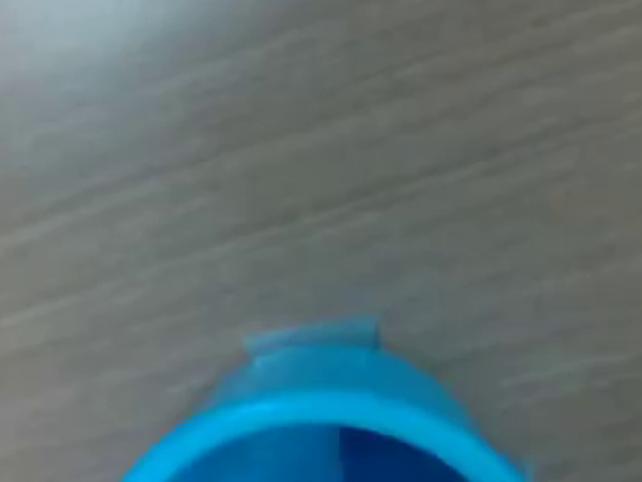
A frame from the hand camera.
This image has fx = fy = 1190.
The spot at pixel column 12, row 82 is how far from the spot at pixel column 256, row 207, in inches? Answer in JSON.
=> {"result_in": 2.7}
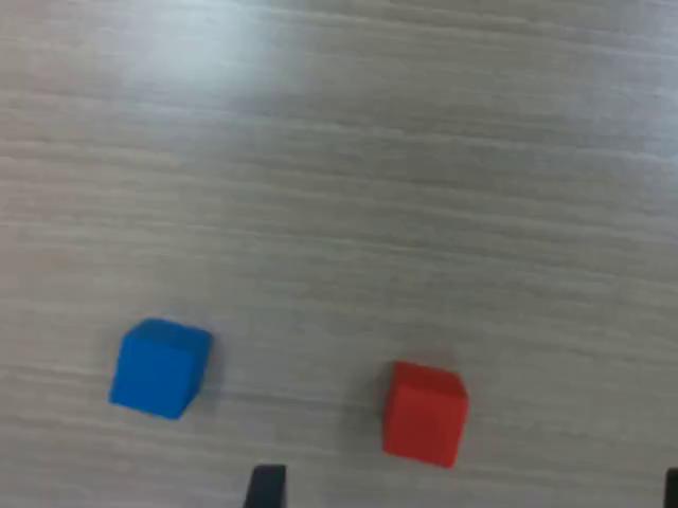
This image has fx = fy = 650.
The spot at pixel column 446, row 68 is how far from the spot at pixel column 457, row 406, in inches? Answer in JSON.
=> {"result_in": 4.6}
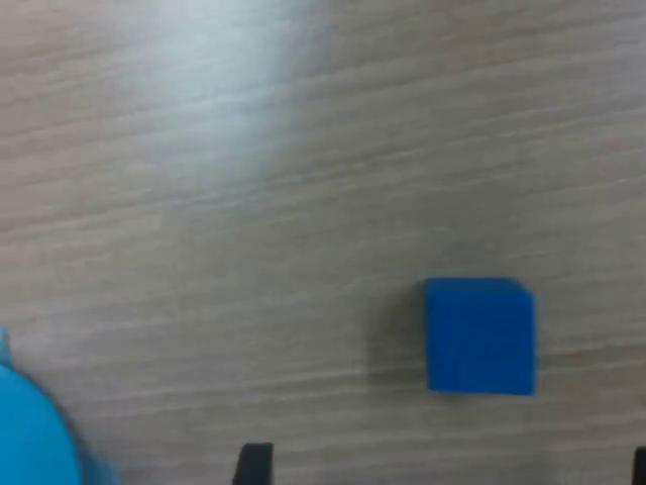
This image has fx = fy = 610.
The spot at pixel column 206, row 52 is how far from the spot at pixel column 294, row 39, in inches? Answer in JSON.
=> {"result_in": 1.0}
